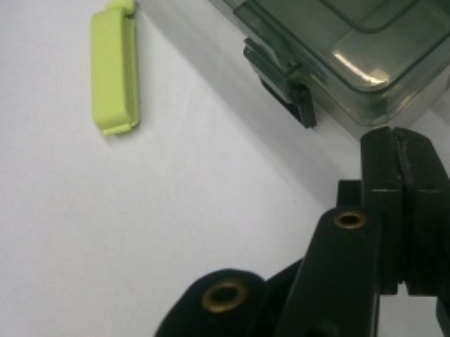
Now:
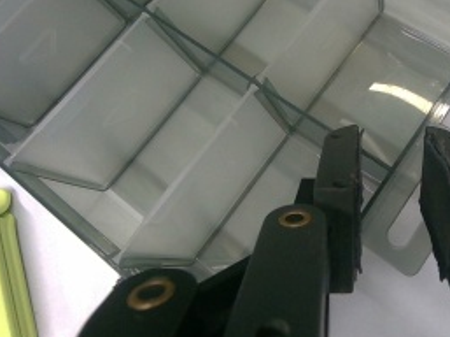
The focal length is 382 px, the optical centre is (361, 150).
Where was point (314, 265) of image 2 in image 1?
on the gripper
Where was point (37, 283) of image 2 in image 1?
[145, 80]
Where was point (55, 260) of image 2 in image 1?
[163, 65]
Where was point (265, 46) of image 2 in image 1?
out of view
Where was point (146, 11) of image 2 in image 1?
out of view
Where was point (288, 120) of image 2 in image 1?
out of view
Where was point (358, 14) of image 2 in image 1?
out of view
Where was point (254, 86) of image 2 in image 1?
out of view
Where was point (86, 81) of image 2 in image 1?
out of view
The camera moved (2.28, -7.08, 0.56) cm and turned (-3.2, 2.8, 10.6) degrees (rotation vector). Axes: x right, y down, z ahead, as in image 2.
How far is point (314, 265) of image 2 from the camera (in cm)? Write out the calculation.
Same point in image 1: it moves with the camera, so can't triangulate
Depth ≈ 5.9 cm
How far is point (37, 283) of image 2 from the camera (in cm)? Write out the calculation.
Same point in image 1: (145, 80)
Lens distortion: small
Corrected for the turn = (145, 80) rotated by (3.2, -2.8, -10.6) degrees = (106, 100)
Shift in y = 100 - 283 = -183 px
Pixels from centre = 100 - 150 = -50 px
Depth = (focal length · move down - pixels from centre · move ahead) / shift = (382 · (-7.08) - (-50) · 0.56) / (-183) = (-2704.56 - (-28)) / (-183) = -2676.56 / (-183) = 14.6 cm
